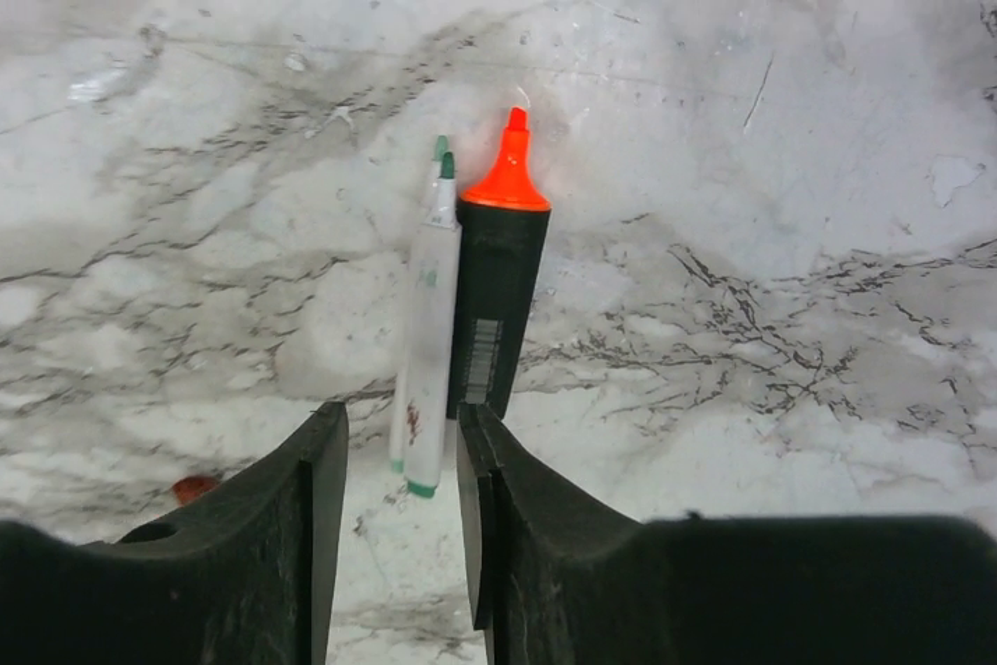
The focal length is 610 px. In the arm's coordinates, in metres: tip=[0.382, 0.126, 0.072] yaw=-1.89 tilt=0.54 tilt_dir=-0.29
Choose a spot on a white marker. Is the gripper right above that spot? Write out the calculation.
White marker: at (429, 322)
Spot straight below the gripper: (410, 351)
Error right in the picture ≈ 0.005 m
Error up in the picture ≈ 0.009 m
Picture right, in the arm's axes = (cos(yaw), sin(yaw)) = (cos(-1.89), sin(-1.89)) = (-0.314, -0.949)
Picture up, in the arm's axes = (-sin(yaw), cos(yaw)) = (0.949, -0.314)
Move = error right * picture right + error up * picture up = 0.005 * (-0.314, -0.949) + 0.009 * (0.949, -0.314) = (0.007, -0.008) m
Target = tip + move = (0.382, 0.126) + (0.007, -0.008) = (0.389, 0.118) m
Distance to move = sqrt(0.007^2 + (-0.008)^2) = 0.011 m
Lined up (within 0.02 m)? 0.011 < 0.02, so yes
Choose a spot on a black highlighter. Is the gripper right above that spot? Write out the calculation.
Black highlighter: at (499, 301)
Spot straight below the gripper: (410, 351)
Error right in the picture ≈ 0.027 m
Error up in the picture ≈ 0.016 m
Picture right, in the arm's axes = (cos(yaw), sin(yaw)) = (cos(-1.89), sin(-1.89)) = (-0.314, -0.949)
Picture up, in the arm's axes = (-sin(yaw), cos(yaw)) = (0.949, -0.314)
Move = error right * picture right + error up * picture up = 0.027 * (-0.314, -0.949) + 0.016 * (0.949, -0.314) = (0.007, -0.031) m
Target = tip + move = (0.382, 0.126) + (0.007, -0.031) = (0.389, 0.095) m
Distance to move = sqrt(0.007^2 + (-0.031)^2) = 0.032 m
Lined up (within 0.02 m)? 0.032 >= 0.02, so no
